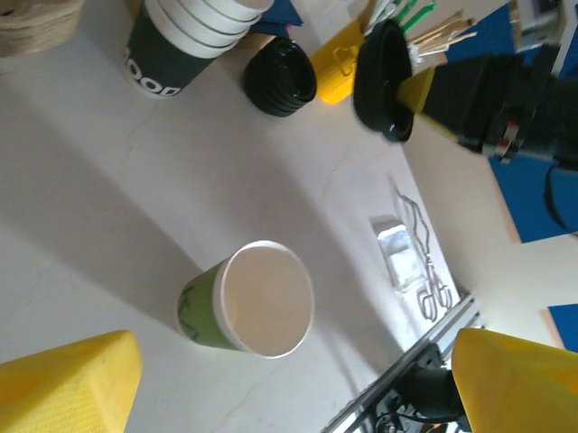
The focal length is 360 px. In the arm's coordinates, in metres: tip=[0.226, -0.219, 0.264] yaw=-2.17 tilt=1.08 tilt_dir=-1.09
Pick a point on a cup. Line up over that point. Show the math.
Cup: at (248, 302)
Where the gripper would land: (75, 372)
Offset right in the image ~ 0.129 m
Offset up in the image ~ 0.064 m
Image right, in the arm's axes = (cos(yaw), sin(yaw)) = (cos(-2.17), sin(-2.17)) = (-0.564, -0.826)
Image up, in the arm's axes = (-sin(yaw), cos(yaw)) = (0.826, -0.564)
Move = offset right * image right + offset up * image up = 0.129 * (-0.564, -0.826) + 0.064 * (0.826, -0.564) = (-0.020, -0.143) m
New position = tip + move = (0.226, -0.219) + (-0.020, -0.143) = (0.206, -0.362) m
Length of the move = sqrt((-0.020)**2 + (-0.143)**2) = 0.144 m
Lined up to begin with (within 0.02 m)? 0.144 >= 0.02, so no
